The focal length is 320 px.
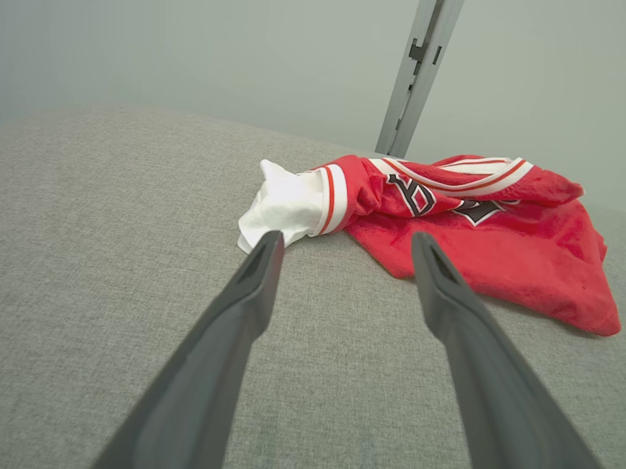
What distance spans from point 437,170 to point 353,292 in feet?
0.453

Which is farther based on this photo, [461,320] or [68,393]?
[68,393]

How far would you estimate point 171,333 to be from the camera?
7.37 inches

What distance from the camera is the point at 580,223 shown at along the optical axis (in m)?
0.288

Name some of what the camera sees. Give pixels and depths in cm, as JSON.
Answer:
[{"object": "garment", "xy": [494, 228], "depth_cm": 27.9}]

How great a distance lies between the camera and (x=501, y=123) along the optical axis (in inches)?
27.41

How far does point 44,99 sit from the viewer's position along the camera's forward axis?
0.730 meters

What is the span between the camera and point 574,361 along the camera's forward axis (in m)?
0.211

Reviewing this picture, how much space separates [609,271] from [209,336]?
0.404 meters

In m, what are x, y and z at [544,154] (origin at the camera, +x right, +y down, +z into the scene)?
(0.579, -0.200, 0.734)

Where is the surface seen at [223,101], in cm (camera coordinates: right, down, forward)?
(-19.7, -29.7, 71.0)

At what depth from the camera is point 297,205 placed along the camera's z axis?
9.19 inches

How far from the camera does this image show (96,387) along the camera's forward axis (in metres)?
0.163

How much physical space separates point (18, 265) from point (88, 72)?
678 millimetres

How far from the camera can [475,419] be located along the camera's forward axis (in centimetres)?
5.9

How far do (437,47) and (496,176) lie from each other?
1.623ft

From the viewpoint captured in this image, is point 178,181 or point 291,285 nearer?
point 291,285

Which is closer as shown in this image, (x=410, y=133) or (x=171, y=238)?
(x=171, y=238)
